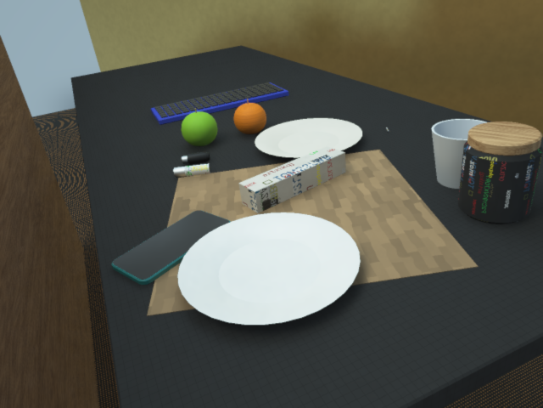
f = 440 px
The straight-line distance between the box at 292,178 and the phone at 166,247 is 22 cm.
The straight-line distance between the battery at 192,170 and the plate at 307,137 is 25 cm.
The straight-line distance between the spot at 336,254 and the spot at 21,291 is 73 cm.
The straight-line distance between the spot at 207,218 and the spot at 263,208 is 8 cm.
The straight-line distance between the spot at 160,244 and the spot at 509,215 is 45 cm.
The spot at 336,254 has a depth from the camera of 52 cm.
